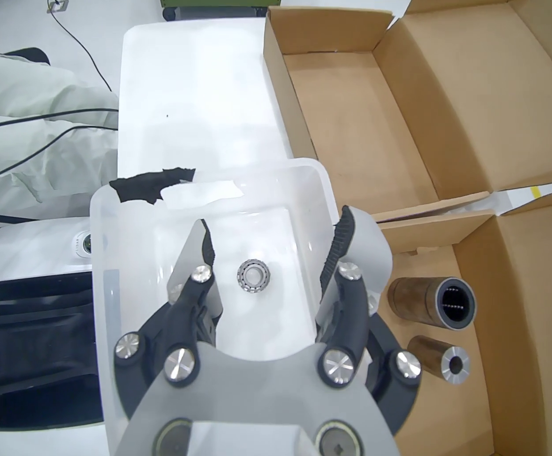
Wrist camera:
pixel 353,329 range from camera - 7 centimetres
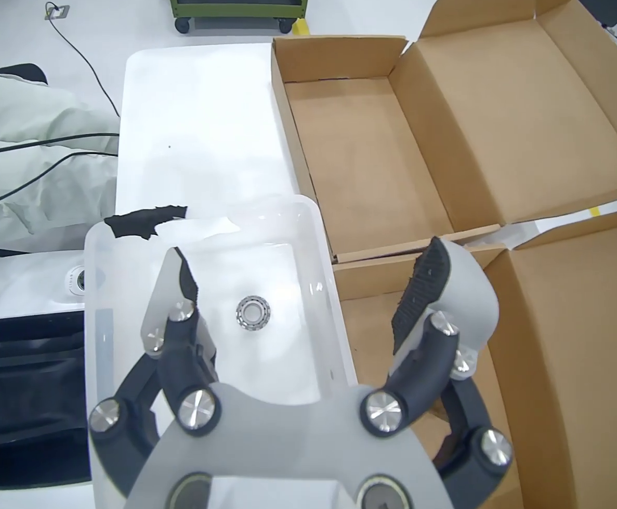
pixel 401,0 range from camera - 139 centimetres
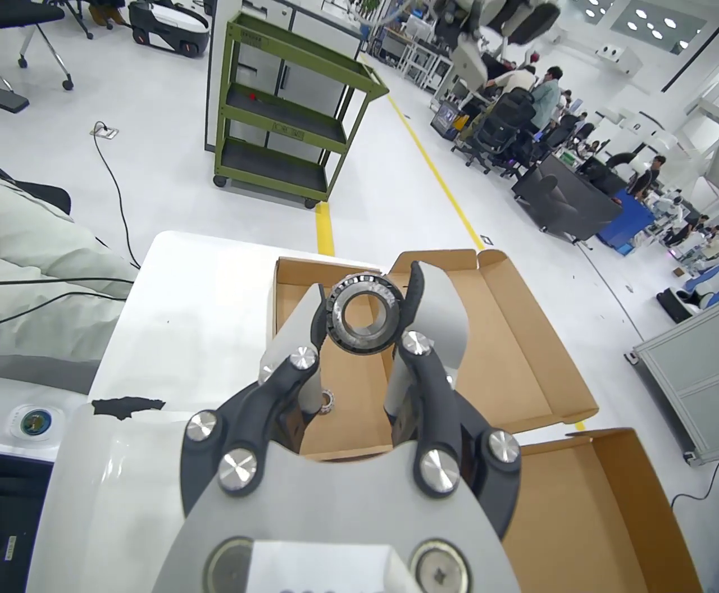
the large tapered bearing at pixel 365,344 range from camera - 12 centimetres
